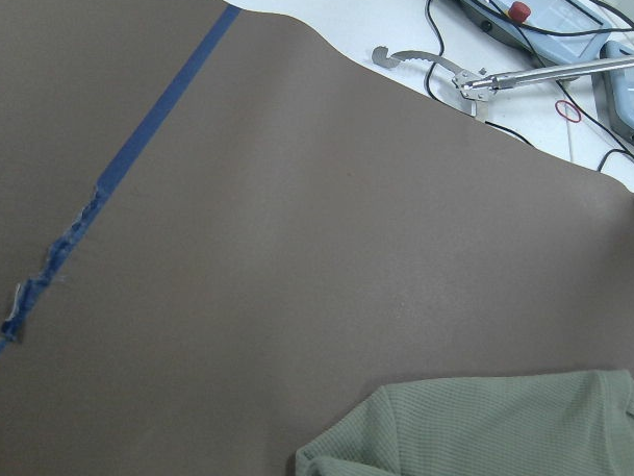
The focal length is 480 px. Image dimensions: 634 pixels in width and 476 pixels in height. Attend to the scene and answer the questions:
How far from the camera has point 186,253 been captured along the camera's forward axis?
0.245m

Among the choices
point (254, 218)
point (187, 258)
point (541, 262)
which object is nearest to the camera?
point (187, 258)

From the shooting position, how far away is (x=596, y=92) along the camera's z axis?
2.362ft

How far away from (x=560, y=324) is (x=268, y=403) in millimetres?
195

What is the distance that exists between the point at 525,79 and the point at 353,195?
422mm

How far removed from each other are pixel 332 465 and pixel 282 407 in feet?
0.119

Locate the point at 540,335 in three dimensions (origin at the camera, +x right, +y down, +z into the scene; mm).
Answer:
(136, 60, 292)

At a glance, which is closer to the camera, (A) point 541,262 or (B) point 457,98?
(A) point 541,262

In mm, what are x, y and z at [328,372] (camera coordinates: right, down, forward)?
(6, 66, 235)

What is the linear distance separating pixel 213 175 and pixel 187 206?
0.089ft

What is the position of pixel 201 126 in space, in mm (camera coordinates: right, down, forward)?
(-69, -67, 293)

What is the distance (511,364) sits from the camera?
0.897ft

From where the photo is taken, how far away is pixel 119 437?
19.2 centimetres

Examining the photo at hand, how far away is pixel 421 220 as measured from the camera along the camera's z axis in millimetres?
312

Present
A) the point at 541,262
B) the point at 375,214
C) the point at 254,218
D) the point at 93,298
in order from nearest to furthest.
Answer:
the point at 93,298, the point at 254,218, the point at 375,214, the point at 541,262

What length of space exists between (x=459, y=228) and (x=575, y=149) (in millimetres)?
399

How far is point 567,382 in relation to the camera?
278 mm

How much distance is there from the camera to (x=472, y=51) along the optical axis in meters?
0.665

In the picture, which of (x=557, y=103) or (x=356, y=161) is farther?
(x=557, y=103)

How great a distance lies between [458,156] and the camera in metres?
0.360

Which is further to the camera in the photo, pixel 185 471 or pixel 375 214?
pixel 375 214

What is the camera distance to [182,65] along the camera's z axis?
31.7 cm

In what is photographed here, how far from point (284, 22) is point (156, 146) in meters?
0.161
